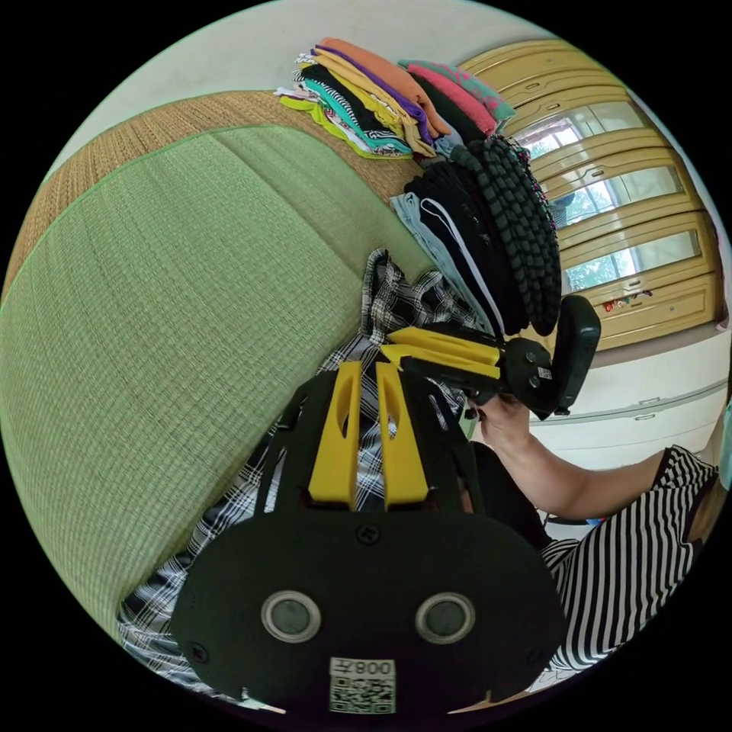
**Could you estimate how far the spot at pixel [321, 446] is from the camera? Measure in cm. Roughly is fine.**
8 centimetres.

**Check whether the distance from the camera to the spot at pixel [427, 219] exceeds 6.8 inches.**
Yes.

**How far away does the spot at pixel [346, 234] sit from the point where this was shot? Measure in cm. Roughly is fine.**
27 centimetres.

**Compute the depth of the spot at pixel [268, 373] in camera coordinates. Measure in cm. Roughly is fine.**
19 centimetres.

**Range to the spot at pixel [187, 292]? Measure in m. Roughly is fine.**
0.15 metres.

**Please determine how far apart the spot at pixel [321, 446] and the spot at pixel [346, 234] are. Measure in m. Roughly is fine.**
0.30 metres.

